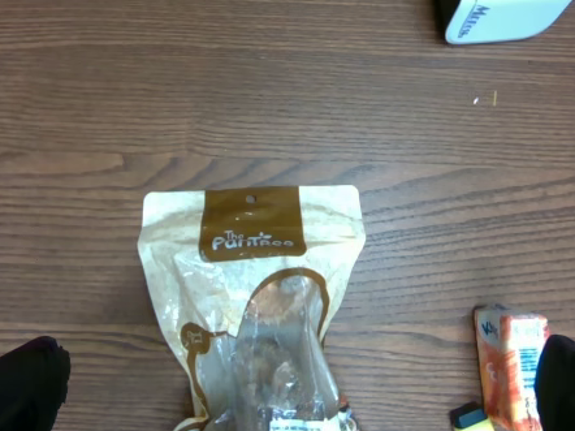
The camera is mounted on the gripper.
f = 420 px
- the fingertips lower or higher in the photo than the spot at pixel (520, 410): higher
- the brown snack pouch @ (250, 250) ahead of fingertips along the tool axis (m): 0.165
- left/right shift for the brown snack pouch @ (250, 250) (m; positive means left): 0.025
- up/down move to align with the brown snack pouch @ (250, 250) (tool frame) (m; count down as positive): 0.072
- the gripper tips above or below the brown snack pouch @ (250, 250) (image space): below
